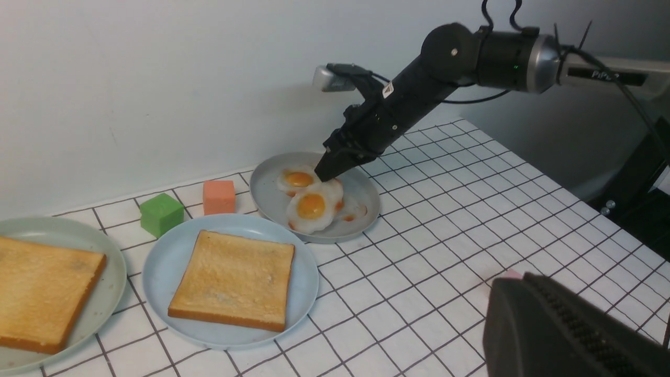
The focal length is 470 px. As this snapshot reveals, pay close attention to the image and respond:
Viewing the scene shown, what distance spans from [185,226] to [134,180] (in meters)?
0.103

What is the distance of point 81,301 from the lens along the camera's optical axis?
0.459 m

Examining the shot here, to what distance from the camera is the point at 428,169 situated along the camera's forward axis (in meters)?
0.832

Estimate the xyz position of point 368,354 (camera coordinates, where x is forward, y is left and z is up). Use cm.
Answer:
(50.4, -3.2, -17.0)

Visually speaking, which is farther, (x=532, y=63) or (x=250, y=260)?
(x=250, y=260)

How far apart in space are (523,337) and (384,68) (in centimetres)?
69.5

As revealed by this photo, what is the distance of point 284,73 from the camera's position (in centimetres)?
63.6

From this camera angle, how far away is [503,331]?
0.103m

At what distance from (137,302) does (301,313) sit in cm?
16.9

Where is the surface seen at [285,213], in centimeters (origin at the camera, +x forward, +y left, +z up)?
(64.6, 7.2, -2.7)

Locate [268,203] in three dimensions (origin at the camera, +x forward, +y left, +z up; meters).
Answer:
(0.655, 0.096, -0.013)

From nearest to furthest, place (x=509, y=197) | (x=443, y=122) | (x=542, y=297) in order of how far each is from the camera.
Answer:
(x=542, y=297) < (x=509, y=197) < (x=443, y=122)

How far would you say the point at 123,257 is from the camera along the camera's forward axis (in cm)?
51.2

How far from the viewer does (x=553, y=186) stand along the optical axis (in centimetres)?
87.6

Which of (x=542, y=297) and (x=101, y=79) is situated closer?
(x=542, y=297)

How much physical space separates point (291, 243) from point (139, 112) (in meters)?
0.234

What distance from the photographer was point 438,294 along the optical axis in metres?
0.598

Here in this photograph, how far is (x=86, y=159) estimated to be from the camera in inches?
21.49

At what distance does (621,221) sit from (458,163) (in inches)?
12.08

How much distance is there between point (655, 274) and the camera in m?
0.727

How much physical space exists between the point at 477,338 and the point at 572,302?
487 mm

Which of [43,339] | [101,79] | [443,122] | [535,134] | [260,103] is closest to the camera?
[43,339]
